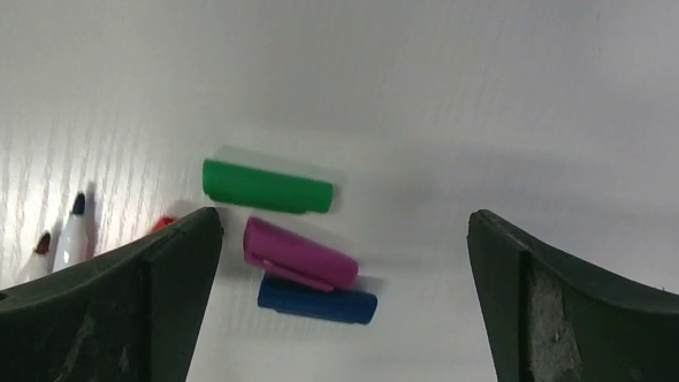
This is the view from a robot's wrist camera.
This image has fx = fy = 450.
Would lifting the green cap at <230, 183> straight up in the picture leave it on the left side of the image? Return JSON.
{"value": "yes"}
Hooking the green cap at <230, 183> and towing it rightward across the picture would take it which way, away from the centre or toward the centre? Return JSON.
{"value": "toward the centre"}
